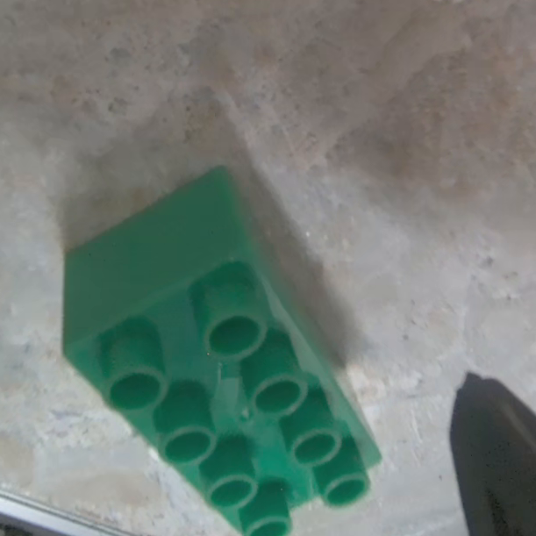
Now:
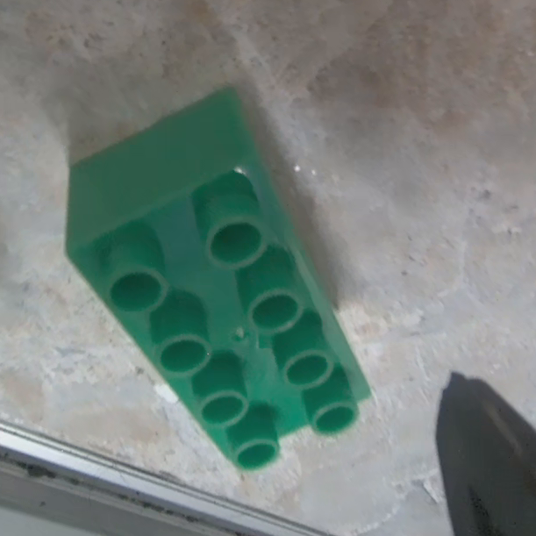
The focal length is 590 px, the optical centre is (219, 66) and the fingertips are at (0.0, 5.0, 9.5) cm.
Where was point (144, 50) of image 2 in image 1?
[167, 115]
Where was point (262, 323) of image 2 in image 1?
[266, 408]
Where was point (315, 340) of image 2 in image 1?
[320, 417]
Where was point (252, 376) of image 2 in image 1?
[259, 453]
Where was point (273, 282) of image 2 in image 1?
[275, 367]
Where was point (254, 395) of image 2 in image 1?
[263, 471]
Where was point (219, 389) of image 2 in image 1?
[228, 473]
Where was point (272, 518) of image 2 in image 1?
out of view
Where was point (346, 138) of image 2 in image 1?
[358, 205]
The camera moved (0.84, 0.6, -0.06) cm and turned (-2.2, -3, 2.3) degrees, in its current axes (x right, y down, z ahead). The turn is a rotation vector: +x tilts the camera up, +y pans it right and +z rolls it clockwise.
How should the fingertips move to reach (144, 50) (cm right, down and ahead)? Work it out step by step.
Match in image 1: (167, 115)
Lens distortion: small
Without the rotation = (167, 115) rotated by (2.2, 3, -2.3) degrees = (200, 94)
Disparity in x = 200 - 144 = 56 px
Pixels from centre = 200 - 219 = -19 px
Depth = (focal length * move right - pixels from centre * move ahead) / disparity = (590 * 0.84 - (-19) * (-0.06)) / 56 = (495.6 - 1.14) / 56 = 494.46 / 56 = 8.8 cm
Right of the camera = (x - centre x) * depth / focal length = (144 - 219) * 8.8 / 590 = -1.1 cm
Down from the camera = (y - centre y) * depth / focal length = (50 - 66) * 8.8 / 590 = -0.2 cm
From the fingertips = (right, down, depth) - fingertips = (-1.1, -0.2, 8.8) - (0.0, 5.0, 9.5) = (-1.1, -5.2, -0.7) cm
Between the fingers? no
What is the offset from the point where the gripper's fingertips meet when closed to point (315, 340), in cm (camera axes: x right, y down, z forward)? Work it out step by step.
Match in image 1: (320, 417)
Lens distortion: small
Without the rotation = (320, 417) rotated by (2.2, 3, -2.3) degrees = (363, 386)
Disparity in x = 363 - 315 = 48 px
Pixels from centre = 363 - 219 = 144 px
Depth = (focal length * move right - pixels from centre * move ahead) / disparity = (590 * 0.84 - 144 * (-0.06)) / 48 = (495.6 - (-8.64)) / 48 = 504.24 / 48 = 10.5 cm
Right of the camera: about 1.7 cm
Down from the camera: about 4.6 cm
From the fingertips = (right, down, depth) - fingertips = (1.7, 4.6, 10.5) - (0.0, 5.0, 9.5) = (1.7, -0.4, 1.0) cm
Between the fingers? maybe
